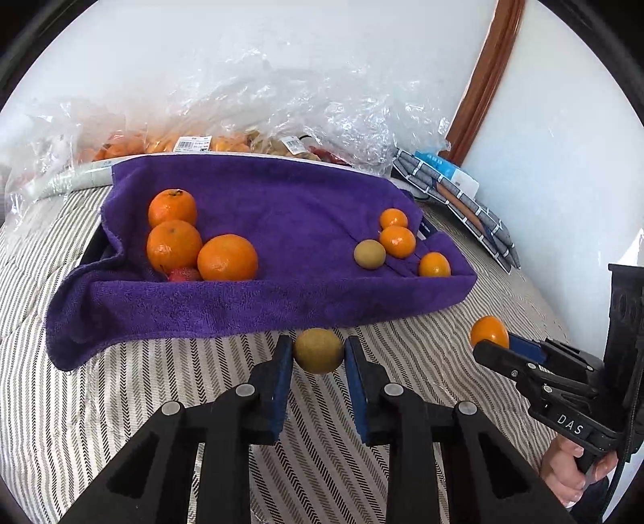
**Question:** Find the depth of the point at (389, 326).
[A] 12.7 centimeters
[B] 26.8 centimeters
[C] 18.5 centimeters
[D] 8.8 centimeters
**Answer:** C

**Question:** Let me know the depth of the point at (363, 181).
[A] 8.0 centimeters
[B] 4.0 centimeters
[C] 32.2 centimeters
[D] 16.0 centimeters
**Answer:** C

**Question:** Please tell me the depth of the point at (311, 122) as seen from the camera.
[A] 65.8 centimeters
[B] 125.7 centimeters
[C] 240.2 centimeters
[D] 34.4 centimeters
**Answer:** D

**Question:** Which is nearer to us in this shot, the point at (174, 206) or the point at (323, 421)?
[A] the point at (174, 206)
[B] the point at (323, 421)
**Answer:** B

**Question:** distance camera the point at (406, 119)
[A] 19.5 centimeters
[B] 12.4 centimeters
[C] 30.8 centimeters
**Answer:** C

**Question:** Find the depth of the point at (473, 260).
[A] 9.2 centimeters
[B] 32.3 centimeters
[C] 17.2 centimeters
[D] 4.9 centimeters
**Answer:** B

